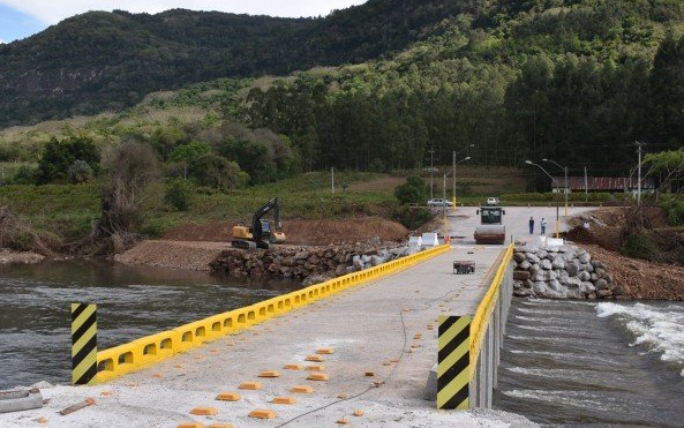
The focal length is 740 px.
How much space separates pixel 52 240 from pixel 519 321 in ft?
149

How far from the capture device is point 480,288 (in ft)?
74.8

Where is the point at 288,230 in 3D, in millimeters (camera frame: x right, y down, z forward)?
(-4337, 1340, 61134)

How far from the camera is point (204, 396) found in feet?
31.2

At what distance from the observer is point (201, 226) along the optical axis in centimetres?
6385

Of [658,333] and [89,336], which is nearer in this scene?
[89,336]

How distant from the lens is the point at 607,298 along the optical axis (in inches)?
1354

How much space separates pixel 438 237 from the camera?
168 ft

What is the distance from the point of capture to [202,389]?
9.91 meters

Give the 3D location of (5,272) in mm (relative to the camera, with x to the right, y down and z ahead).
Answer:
(-20205, 3556, 45724)

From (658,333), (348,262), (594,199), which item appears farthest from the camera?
(594,199)

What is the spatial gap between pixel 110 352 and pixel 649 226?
42.2 meters

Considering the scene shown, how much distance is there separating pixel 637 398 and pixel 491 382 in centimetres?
352

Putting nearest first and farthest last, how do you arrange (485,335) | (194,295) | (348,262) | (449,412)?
1. (449,412)
2. (485,335)
3. (194,295)
4. (348,262)

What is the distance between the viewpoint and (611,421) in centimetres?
1340

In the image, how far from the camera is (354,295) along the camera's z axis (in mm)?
21652

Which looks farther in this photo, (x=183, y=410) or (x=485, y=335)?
(x=485, y=335)

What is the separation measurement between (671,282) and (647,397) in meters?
21.0

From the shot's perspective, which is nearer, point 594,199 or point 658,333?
point 658,333

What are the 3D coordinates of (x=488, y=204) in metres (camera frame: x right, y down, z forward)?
(9.97, -0.63, 49.74)

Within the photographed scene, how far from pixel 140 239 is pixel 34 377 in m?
45.7

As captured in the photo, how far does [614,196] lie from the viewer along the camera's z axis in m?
65.1

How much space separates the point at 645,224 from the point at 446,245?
532 inches
